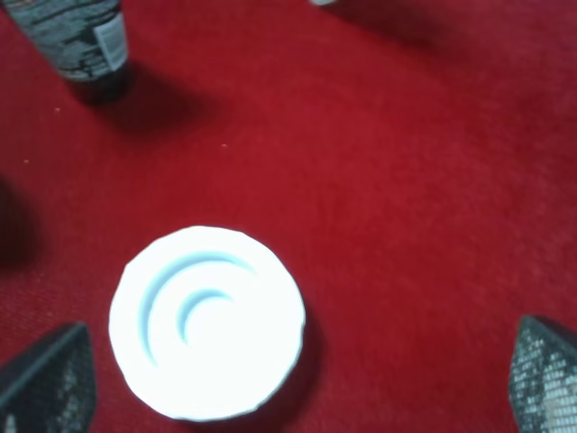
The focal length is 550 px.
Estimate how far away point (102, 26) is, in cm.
31.5
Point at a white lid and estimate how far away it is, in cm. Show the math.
Pixel: (207, 308)
Endpoints: (110, 313), (301, 335)
Size in the image = √((301 − 110)² + (335 − 313)²) = 192 px
Physical size ≈ 10.3 cm
Distance = focal length × physical size / size in the image = 550 × 10.3 / 192 = 29.5 cm
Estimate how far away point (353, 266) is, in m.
0.350
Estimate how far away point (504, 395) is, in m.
0.332
